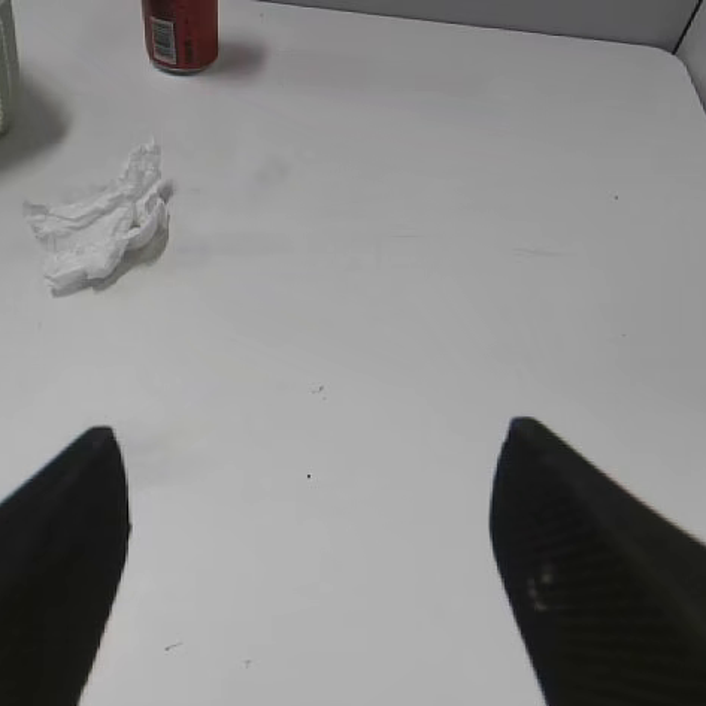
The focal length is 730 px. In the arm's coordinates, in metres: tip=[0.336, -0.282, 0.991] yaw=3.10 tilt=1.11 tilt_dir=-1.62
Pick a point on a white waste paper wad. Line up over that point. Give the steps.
White waste paper wad: at (88, 232)
Going straight down, the gripper lands: below the image
Gap right in the image ~ -0.129 m
Gap up in the image ~ 0.281 m
Image right, in the arm's axes = (cos(yaw), sin(yaw)) = (cos(3.10), sin(3.10)) = (-0.999, 0.042)
Image up, in the arm's axes = (-sin(yaw), cos(yaw)) = (-0.042, -0.999)
Move = gap right * image right + gap up * image up = -0.129 * (-0.999, 0.042) + 0.281 * (-0.042, -0.999) = (0.117, -0.286) m
Goal = tip + move = (0.336, -0.282) + (0.117, -0.286) = (0.453, -0.568) m
Length of the move = sqrt(0.117**2 + (-0.286)**2) = 0.309 m
Lined up to begin with (within 0.02 m)? 0.309 >= 0.02, so no
